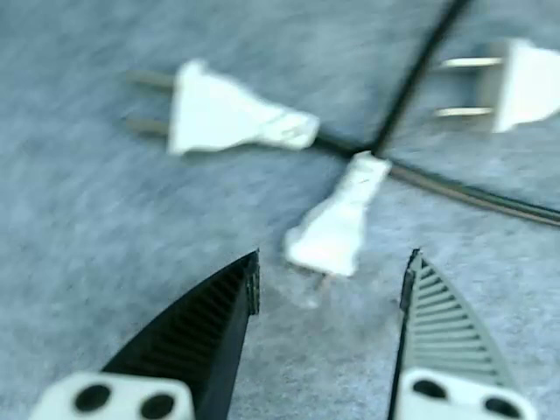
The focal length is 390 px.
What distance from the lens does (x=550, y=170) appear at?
127 mm

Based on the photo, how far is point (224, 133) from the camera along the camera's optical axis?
0.361 ft

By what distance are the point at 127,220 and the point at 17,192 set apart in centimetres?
3.6

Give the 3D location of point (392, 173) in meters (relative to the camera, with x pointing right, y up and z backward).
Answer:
(0.036, 0.012, -0.126)

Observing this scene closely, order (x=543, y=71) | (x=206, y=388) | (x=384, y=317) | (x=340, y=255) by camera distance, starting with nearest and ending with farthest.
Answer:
(x=206, y=388) → (x=543, y=71) → (x=340, y=255) → (x=384, y=317)

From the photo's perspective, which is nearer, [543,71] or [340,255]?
[543,71]

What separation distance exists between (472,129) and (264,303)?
93 millimetres

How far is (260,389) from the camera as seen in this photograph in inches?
6.86

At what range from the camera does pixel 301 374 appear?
170 millimetres

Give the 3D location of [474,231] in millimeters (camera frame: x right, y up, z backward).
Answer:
(67, -7, -137)

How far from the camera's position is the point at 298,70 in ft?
0.368

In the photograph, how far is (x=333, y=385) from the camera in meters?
0.173

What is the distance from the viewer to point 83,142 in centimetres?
12.2

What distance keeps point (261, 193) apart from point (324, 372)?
0.088m

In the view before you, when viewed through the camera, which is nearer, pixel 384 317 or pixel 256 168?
pixel 256 168

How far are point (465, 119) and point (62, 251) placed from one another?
0.461 feet

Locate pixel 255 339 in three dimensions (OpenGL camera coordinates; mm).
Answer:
(-10, -53, -160)

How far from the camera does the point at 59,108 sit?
0.117m

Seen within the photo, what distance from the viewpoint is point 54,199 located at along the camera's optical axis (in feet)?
0.429

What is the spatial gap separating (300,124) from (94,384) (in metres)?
0.080

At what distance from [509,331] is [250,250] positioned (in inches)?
4.28

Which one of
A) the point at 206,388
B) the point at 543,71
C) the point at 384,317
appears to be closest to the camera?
the point at 206,388

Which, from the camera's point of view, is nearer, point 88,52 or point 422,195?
point 88,52
